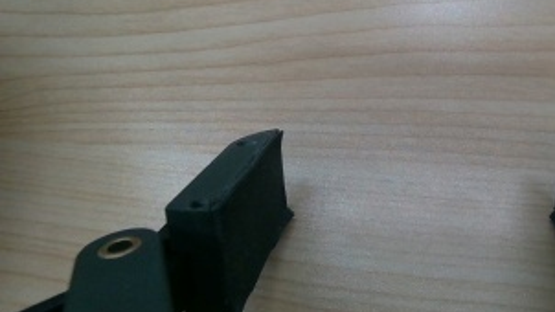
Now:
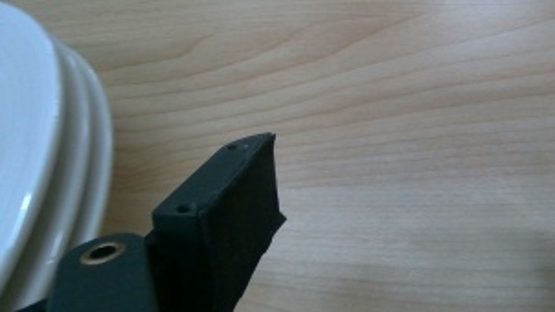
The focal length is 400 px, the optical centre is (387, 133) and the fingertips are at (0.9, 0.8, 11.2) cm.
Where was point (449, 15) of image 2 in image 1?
out of view
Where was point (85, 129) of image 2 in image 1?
out of view
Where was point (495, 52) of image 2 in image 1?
[472, 20]
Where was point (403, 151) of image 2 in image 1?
[351, 122]
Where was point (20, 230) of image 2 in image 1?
out of view
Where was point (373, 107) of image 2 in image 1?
[321, 65]
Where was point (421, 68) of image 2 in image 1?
[384, 27]
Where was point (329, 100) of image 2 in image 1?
[268, 49]
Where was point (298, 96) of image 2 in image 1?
[229, 39]
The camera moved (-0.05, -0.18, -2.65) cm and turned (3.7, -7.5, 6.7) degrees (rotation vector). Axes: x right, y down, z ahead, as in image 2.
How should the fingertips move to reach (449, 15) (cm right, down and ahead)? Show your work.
In image 1: out of view, so can't triangulate
Depth: about 18.0 cm
Right of the camera = (x - centre x) * depth / focal length = (449 - 387) * 18.0 / 400 = 2.8 cm
Down from the camera = (y - centre y) * depth / focal length = (15 - 133) * 18.0 / 400 = -5.3 cm
Offset = (right, down, depth) - fingertips = (2.8, -5.3, 18.0) - (0.9, 0.8, 11.2) = (1.9, -6.1, 6.8) cm
Would closing now pinch that exact spot? no
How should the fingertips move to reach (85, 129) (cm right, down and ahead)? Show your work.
In image 1: out of view, so can't triangulate
Depth: about 11.8 cm
Right of the camera = (x - centre x) * depth / focal length = (85 - 387) * 11.8 / 400 = -8.9 cm
Down from the camera = (y - centre y) * depth / focal length = (129 - 133) * 11.8 / 400 = -0.1 cm
Offset = (right, down, depth) - fingertips = (-8.9, -0.1, 11.8) - (0.9, 0.8, 11.2) = (-9.8, -0.9, 0.6) cm
Would closing now pinch that exact spot? no
